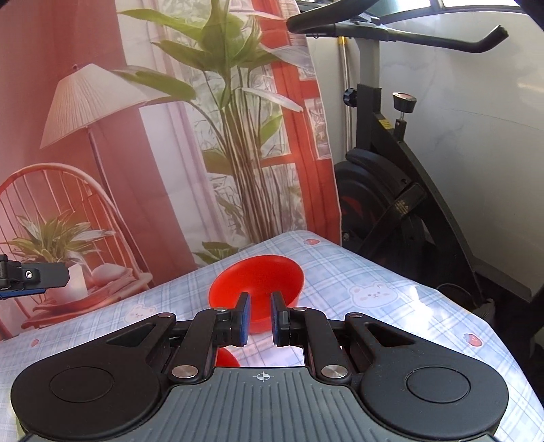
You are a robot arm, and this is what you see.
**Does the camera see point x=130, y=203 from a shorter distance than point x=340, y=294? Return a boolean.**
False

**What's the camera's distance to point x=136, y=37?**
About 33.5 centimeters from the camera.

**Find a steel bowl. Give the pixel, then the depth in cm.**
I can't see the steel bowl here.

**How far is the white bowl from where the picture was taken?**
This image doesn't seem to have a white bowl in it.

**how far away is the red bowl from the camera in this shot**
Approximately 35.2 centimeters.

